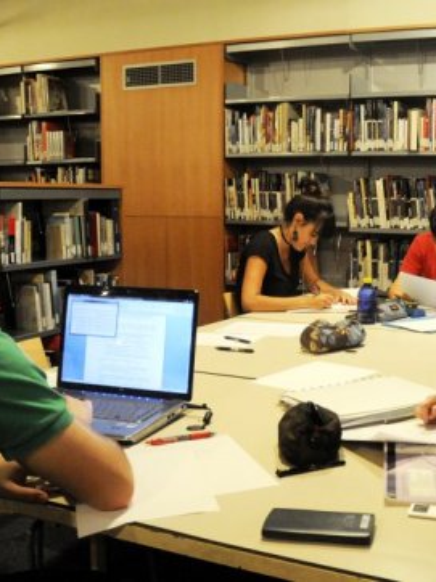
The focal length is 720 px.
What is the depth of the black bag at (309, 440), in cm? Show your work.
Edge pixels: (309, 401), (309, 469)
True size across the line of sight ≈ 13.0 cm
Size in pixels = 469 - 401 = 68 px
Distance from the camera = focal length × true size / size in pixels = 720 × 13.0 / 68 = 137.6 cm
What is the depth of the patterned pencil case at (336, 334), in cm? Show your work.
Edge pixels: (299, 338), (365, 335)
True size across the line of sight ≈ 21.9 cm
Size in pixels = √((365 - 299)² + (338 - 335)²) = 66 px
Distance from the camera = focal length × true size / size in pixels = 720 × 21.9 / 66 = 238.9 cm
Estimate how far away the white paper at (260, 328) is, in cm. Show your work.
Edge pixels: (215, 328), (299, 336)
True size across the line of sight ≈ 32.4 cm
Size in pixels = √((299 - 215)² + (336 - 328)²) = 84 px
Distance from the camera = focal length × true size / size in pixels = 720 × 32.4 / 84 = 277.7 cm
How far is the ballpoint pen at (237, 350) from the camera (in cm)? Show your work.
Edge pixels: (215, 347), (254, 351)
True size across the line of sight ≈ 13.2 cm
Size in pixels = √((254 - 215)² + (351 - 347)²) = 39 px
Distance from the camera = focal length × true size / size in pixels = 720 × 13.2 / 39 = 243.7 cm
